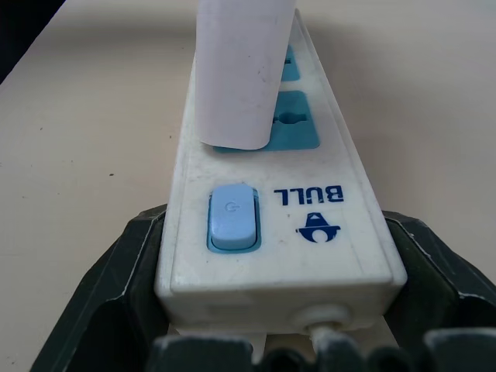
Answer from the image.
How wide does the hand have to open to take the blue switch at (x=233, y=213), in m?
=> 0.01 m
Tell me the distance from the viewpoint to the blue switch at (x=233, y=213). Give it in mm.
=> 73 mm
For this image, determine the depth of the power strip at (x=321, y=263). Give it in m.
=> 0.07 m
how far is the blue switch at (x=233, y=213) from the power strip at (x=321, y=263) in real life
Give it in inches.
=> 1 in
